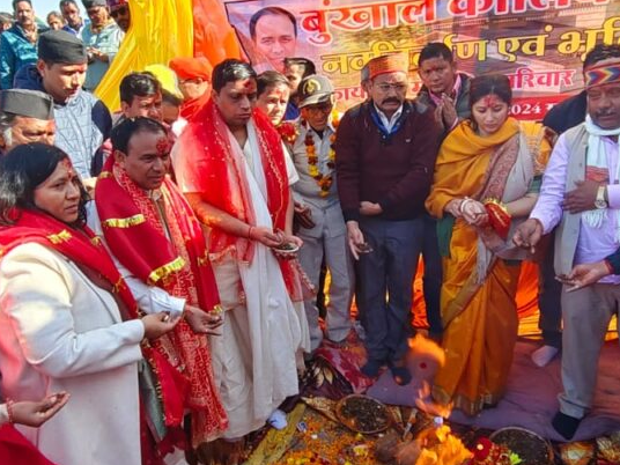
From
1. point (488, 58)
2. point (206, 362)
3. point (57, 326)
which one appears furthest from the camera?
point (488, 58)

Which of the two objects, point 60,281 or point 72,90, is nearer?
point 60,281

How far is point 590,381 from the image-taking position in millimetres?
3888

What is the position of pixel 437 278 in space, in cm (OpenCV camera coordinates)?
(112, 41, 478)

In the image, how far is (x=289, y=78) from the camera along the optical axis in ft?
17.7

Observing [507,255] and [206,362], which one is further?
[507,255]

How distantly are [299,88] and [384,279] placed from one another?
6.80 feet

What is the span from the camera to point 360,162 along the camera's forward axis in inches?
175

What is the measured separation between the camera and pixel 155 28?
18.5 ft

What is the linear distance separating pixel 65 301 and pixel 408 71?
12.9 ft

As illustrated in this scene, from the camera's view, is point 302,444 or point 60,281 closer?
point 60,281

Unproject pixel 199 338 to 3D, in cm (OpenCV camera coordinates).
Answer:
(-69, 65, 320)

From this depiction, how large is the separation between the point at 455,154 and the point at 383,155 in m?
0.55

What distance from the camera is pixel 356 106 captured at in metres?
4.44

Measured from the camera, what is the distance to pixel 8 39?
602 centimetres

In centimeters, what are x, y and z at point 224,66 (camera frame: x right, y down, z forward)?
(-58, -111, 350)

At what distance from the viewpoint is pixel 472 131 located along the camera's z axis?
13.7ft

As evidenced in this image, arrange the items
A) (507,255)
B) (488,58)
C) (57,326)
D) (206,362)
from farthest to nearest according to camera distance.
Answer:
1. (488,58)
2. (507,255)
3. (206,362)
4. (57,326)

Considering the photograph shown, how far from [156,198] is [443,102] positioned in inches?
116

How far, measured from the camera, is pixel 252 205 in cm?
357

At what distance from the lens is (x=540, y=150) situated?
14.1ft

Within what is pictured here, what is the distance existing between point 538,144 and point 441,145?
2.52ft

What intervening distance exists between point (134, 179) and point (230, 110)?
91 centimetres
